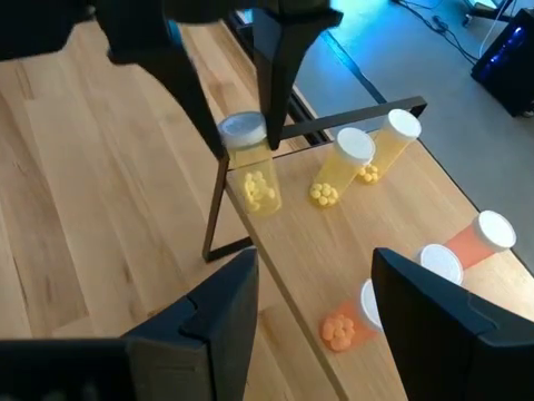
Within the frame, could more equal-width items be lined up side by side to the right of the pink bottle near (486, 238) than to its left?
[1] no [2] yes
[1]

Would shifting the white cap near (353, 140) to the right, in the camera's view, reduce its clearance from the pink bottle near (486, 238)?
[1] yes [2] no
[1]

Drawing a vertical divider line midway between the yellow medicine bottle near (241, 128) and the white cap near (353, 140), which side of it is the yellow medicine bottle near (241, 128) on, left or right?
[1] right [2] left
[2]

